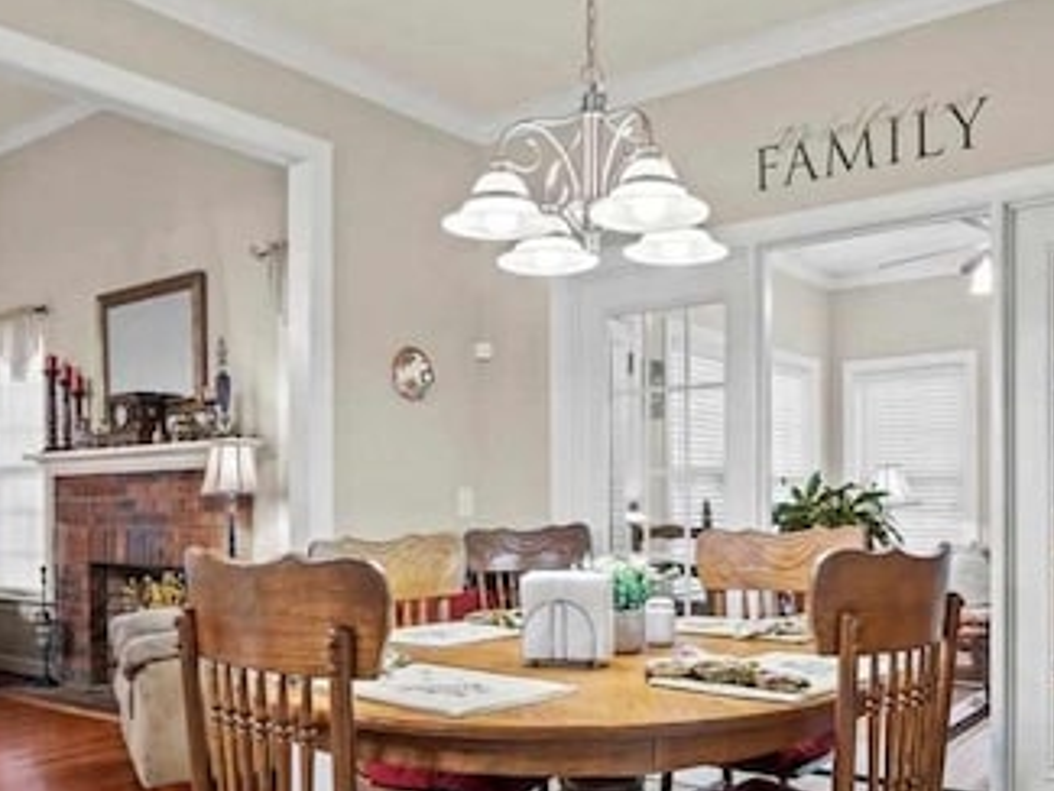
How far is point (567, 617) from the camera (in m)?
2.172
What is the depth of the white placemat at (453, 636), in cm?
260.1
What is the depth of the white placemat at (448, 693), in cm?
188.1
